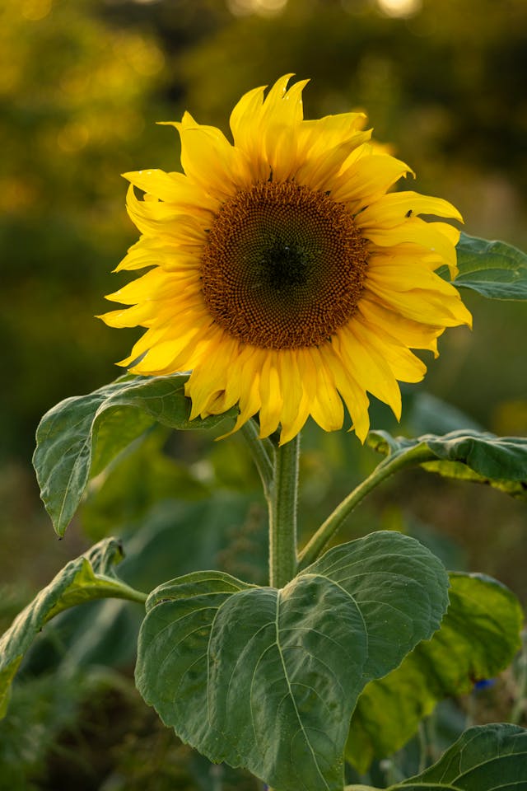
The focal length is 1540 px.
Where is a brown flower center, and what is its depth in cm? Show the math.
Location: (282, 265)
Edges: (261, 346), (304, 188)
Span in the image = sqrt((304 - 261)^2 + (346 - 188)^2) = 164 px
Actual span: about 10.0 cm
Distance = focal length * actual span / span in the image = 1540 * 10.0 / 164 = 93.9 cm
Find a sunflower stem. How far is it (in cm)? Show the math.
Location: (284, 515)
Edges: (279, 586), (287, 442)
Span in the image = sqrt((287 - 279)^2 + (586 - 442)^2) = 144 px
Actual span: about 8.7 cm
Distance = focal length * actual span / span in the image = 1540 * 8.7 / 144 = 93.0 cm
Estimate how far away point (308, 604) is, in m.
0.827
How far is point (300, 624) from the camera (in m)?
0.813
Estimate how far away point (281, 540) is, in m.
0.929
